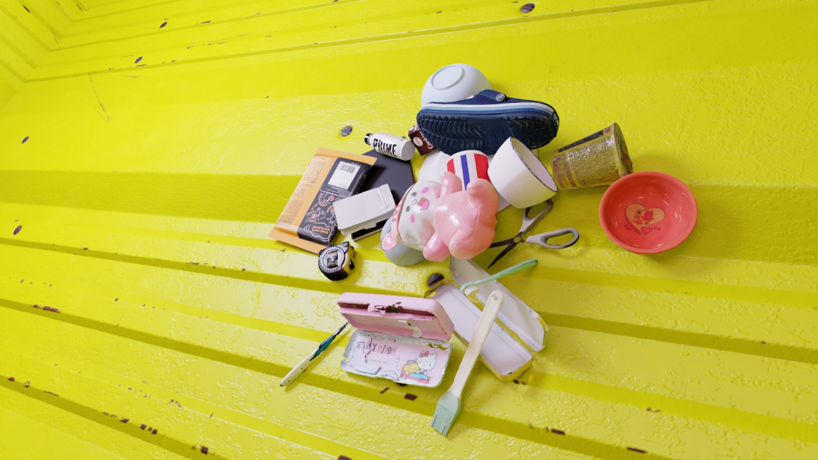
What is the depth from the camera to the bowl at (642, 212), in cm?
85.0
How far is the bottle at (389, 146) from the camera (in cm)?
116.2
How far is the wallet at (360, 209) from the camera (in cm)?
109.4
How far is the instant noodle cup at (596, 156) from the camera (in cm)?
92.6
